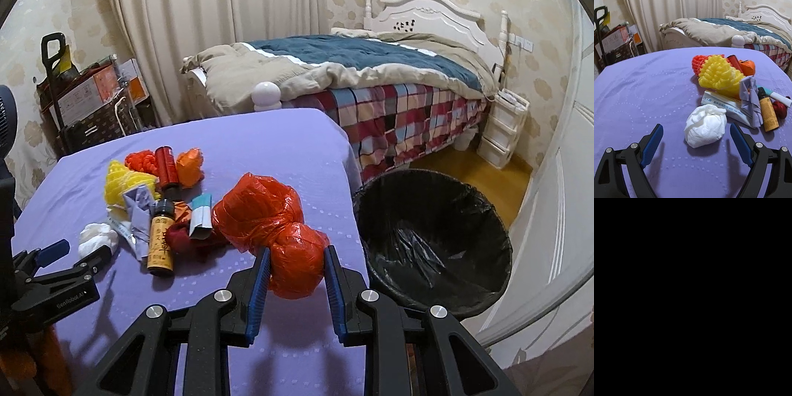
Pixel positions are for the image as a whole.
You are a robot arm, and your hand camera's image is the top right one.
> How wide do my fingers need to spread to hold the crumpled white paper wad at (705,125)?
5.2cm
> hey which is further back, the purple table at (630,90) or the crumpled white paper wad at (705,125)
The purple table
> Work out how far the purple table at (630,90) is from the crumpled white paper wad at (705,125).
20.1cm
